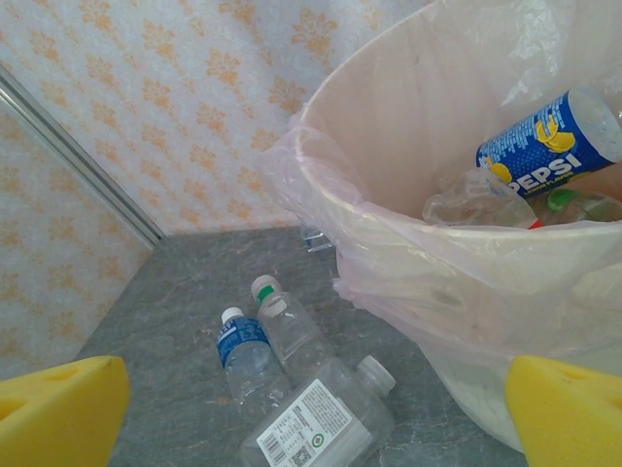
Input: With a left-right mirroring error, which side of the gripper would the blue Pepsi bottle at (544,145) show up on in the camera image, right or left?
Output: Left
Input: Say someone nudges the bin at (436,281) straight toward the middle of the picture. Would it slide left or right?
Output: Left
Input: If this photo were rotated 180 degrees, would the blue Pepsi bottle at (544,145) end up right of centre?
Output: No
